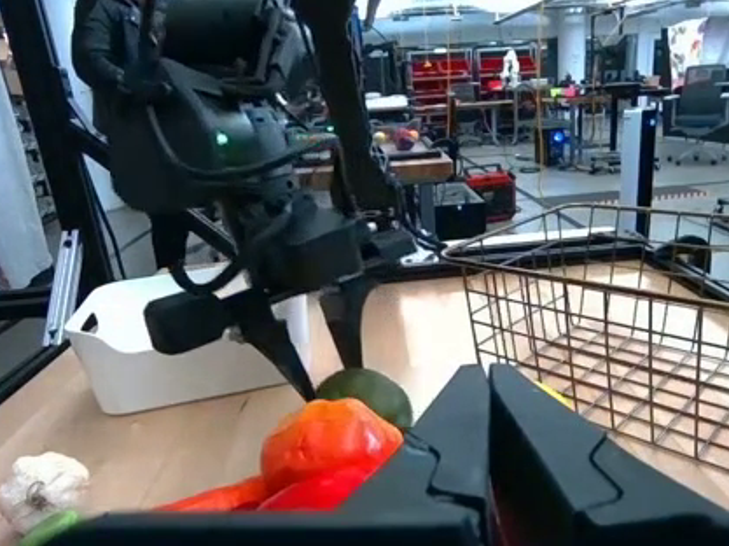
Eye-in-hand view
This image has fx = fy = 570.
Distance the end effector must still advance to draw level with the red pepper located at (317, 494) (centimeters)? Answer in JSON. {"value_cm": 11.0}
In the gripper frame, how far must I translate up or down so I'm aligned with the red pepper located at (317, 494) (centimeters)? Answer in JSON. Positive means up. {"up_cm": -11.7}
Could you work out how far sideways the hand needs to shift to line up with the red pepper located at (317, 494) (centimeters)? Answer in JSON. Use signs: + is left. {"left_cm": 6.2}
